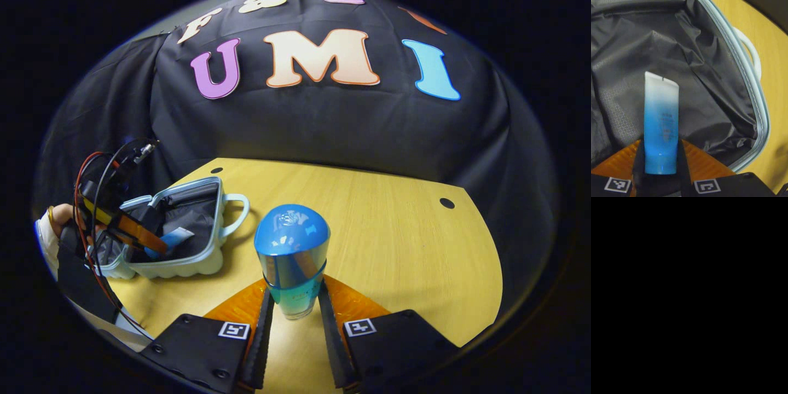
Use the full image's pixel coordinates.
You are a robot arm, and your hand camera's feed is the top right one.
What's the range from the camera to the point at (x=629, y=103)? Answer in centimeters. 15.6
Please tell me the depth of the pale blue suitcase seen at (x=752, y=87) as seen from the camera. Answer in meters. 0.181
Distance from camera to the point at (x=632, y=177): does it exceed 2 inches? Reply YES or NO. YES.
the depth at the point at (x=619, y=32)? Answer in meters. 0.160
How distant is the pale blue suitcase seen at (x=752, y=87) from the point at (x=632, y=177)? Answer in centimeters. 17.6
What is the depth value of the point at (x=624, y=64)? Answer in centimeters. 15.9
